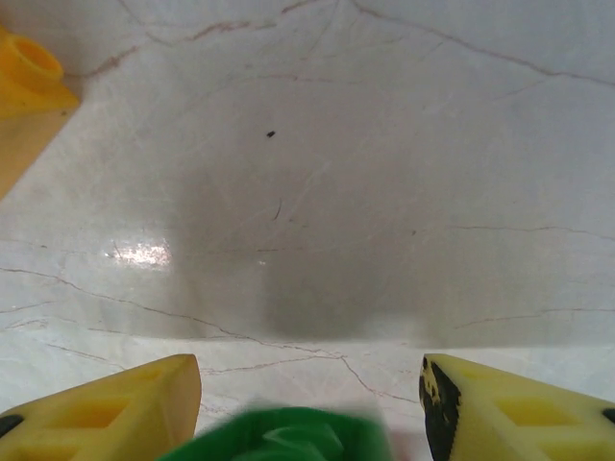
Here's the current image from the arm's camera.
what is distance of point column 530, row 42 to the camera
Approximately 70 mm.
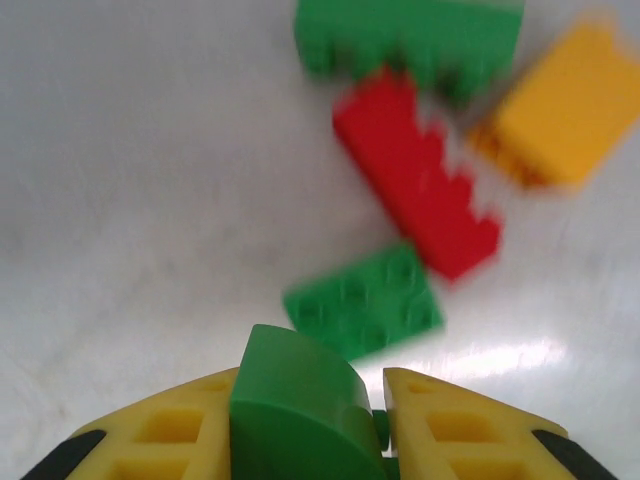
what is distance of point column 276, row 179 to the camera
Approximately 147 mm.
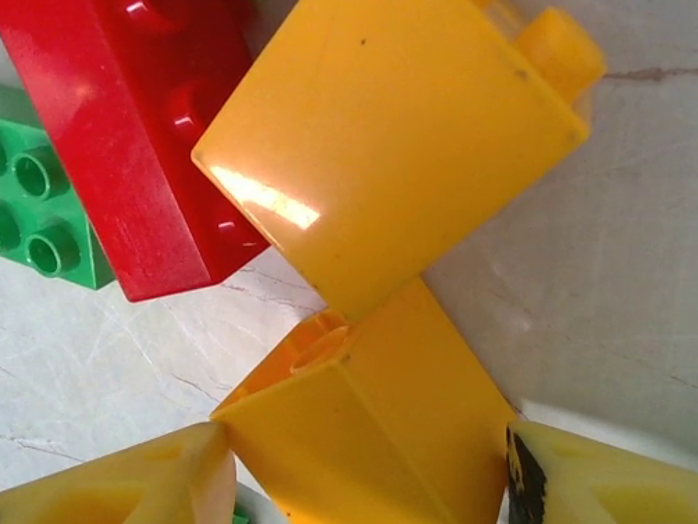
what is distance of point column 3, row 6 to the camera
Approximately 74 mm.
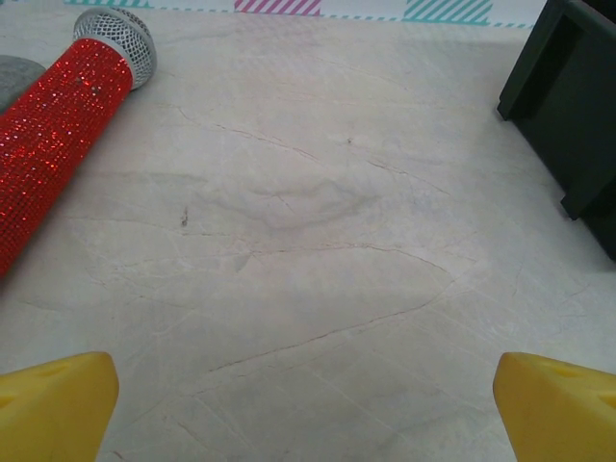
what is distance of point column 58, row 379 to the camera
Approximately 75 mm.
